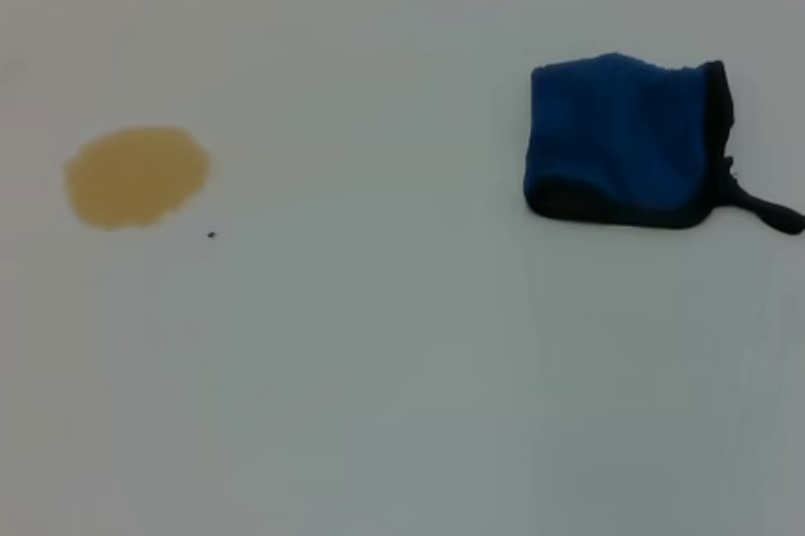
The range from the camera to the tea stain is 24.4 inches.
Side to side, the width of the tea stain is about 3.1 inches.
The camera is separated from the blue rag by 24.1 inches.
